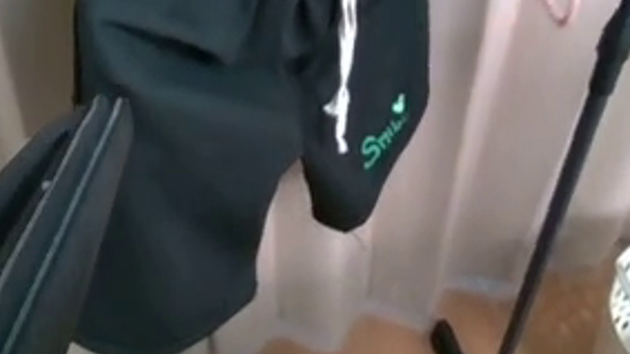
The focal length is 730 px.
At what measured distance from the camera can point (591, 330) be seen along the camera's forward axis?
1512mm

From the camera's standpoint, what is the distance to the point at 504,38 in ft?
3.439

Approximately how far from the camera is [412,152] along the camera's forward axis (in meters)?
1.205

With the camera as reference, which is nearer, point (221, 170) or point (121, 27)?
point (121, 27)

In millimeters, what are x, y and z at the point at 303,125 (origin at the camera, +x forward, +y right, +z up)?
(669, -9, 47)

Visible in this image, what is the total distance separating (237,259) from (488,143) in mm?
719

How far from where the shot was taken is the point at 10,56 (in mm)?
870

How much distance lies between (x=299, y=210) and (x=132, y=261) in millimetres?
667

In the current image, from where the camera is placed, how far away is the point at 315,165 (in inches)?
29.42

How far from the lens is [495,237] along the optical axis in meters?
1.449

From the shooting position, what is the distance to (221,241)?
664 mm

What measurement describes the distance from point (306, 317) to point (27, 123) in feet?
2.317

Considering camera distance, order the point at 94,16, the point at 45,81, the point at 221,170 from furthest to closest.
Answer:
the point at 45,81 > the point at 221,170 > the point at 94,16

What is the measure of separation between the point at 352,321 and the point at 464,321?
235mm

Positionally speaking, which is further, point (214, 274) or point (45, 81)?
point (45, 81)

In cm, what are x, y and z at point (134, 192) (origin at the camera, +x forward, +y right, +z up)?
(52.2, -12.7, -1.1)

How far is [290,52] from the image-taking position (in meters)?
0.577

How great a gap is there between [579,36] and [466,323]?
678 millimetres

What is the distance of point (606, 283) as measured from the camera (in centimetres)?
160.1

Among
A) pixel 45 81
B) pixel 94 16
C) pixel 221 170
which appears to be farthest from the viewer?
pixel 45 81

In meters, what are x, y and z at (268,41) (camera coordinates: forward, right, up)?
(0.542, -0.034, 0.101)

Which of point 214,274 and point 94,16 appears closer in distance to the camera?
point 94,16

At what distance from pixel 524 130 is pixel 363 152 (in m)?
0.549
